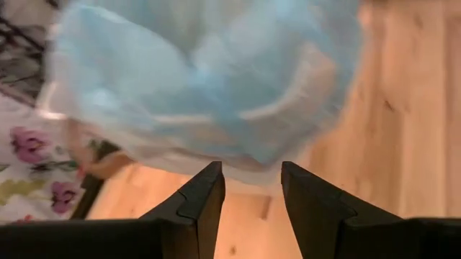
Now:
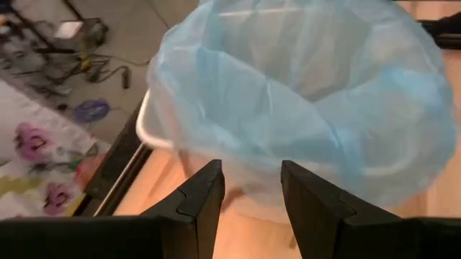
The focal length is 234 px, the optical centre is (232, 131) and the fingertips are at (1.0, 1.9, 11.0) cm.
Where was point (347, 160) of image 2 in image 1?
[220, 107]
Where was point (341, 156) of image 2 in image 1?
[214, 104]
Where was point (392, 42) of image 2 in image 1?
out of view
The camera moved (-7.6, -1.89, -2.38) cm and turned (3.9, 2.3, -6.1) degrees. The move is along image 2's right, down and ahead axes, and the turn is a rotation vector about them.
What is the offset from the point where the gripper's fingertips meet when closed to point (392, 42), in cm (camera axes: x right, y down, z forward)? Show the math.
In image 1: out of view, so can't triangulate
Estimated depth ≈ 20.0 cm
Right of the camera ≈ 13.9 cm
Down from the camera ≈ -7.8 cm
Offset = (right, down, depth) - fingertips = (13.9, -7.8, 20.0) - (1.0, 1.9, 11.0) = (12.9, -9.7, 9.0) cm
Between the fingers? no
